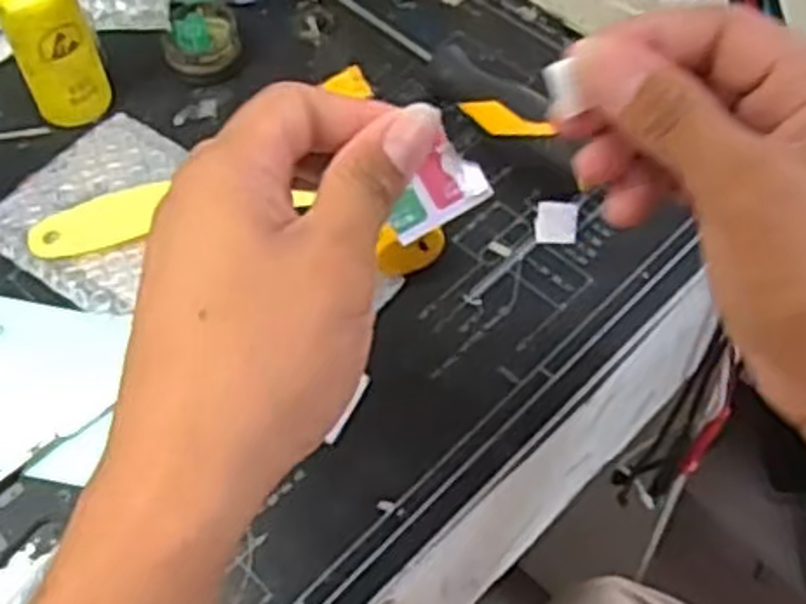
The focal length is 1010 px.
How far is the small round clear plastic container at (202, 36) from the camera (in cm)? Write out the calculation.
Edges: (161, 41), (242, 41)
Real span ≈ 4.0 cm
Apparent span = 242 − 161 = 81 px
Depth = focal length × real span / apparent span = 1010 × 4.0 / 81 = 49.9 cm
